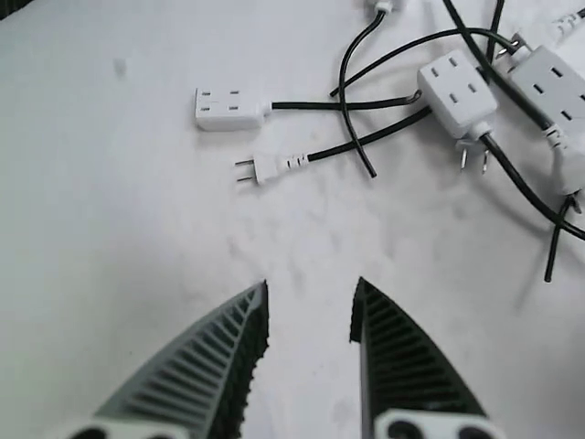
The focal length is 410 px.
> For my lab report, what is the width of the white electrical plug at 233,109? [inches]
approx. 1.2 inches
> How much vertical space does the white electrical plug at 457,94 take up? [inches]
approx. 1.1 inches
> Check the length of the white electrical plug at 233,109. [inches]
approx. 2.1 inches
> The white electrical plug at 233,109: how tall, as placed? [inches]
approx. 0.9 inches
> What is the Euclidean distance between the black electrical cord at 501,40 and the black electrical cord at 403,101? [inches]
approx. 2.6 inches
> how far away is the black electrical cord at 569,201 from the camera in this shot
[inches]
approx. 9.5 inches
